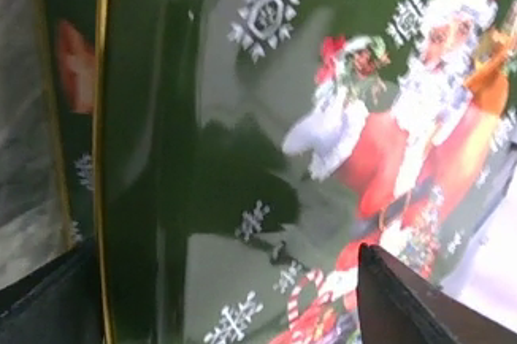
The off-center distance of the green tin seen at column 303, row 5 from the gripper centerline is 0.5 in to the right.
Depth-wise, along the approach, the green tin lies in front of the fingers by 0.3 in.
